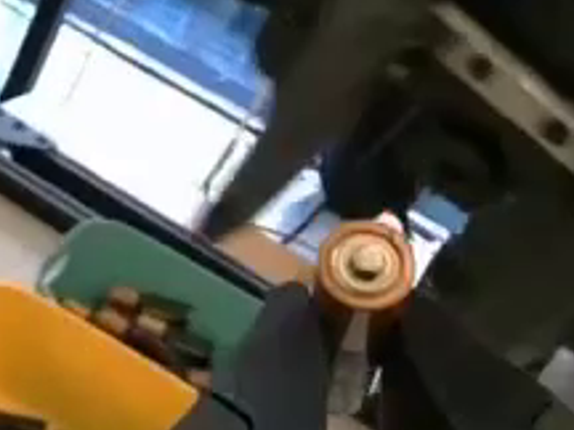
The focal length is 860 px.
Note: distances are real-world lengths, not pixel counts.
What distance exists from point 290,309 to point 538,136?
10.1 centimetres

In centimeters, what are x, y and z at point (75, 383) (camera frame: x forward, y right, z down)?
(42.1, -10.4, 8.3)

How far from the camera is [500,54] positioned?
7.14 inches

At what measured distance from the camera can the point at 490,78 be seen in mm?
182

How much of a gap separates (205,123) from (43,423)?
2.503m

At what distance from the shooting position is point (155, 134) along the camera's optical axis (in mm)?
2618

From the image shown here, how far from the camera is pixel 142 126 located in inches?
103.22

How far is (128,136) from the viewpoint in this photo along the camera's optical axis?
8.218ft

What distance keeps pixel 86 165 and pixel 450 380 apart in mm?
597

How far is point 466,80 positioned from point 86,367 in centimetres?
28.9

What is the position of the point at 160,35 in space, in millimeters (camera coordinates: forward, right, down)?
(3052, -457, -645)

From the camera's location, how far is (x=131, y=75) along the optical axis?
293.1cm

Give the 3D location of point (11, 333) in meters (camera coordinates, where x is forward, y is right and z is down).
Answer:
(0.416, -0.135, 0.058)

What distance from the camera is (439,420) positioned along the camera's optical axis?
72 millimetres

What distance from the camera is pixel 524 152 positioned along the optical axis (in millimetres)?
185

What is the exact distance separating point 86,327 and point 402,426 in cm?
35.3

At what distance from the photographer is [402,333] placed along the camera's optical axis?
0.300 ft
